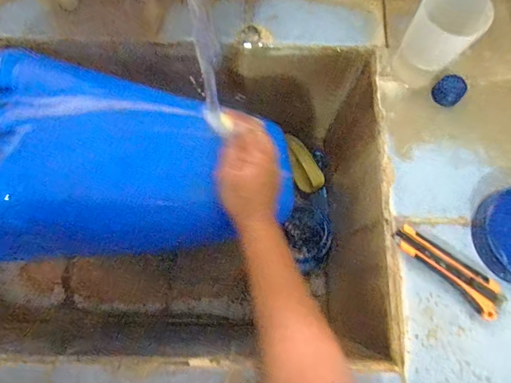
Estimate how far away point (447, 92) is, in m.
0.432
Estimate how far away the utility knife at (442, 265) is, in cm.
38.3
